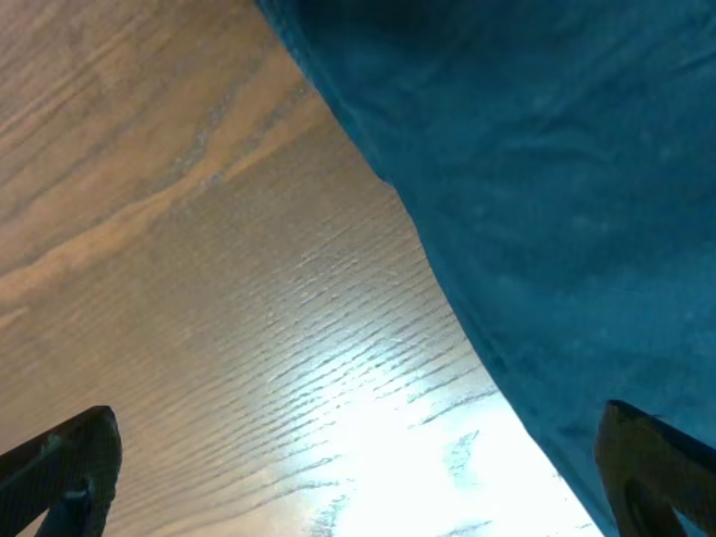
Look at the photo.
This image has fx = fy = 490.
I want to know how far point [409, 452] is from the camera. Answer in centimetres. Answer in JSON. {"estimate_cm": 26.7}
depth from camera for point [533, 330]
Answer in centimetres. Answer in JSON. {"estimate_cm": 24.2}
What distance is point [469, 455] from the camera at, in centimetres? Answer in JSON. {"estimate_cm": 26.4}
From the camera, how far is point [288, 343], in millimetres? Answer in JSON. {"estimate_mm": 261}
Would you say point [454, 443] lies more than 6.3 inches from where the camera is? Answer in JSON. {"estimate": true}
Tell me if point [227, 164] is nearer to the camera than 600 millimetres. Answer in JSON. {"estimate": true}
